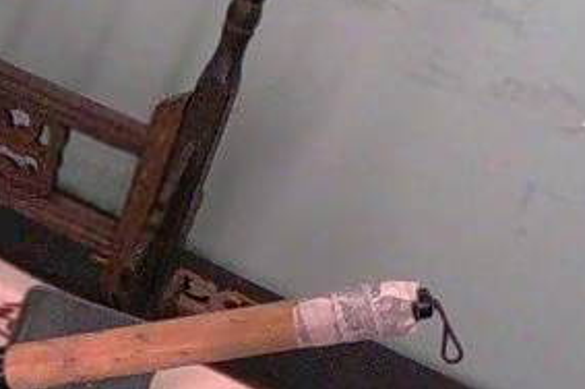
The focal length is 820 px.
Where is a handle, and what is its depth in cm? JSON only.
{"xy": [368, 311], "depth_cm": 21.3}
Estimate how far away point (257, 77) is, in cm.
42.3
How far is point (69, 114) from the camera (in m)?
0.32
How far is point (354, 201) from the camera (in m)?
0.43
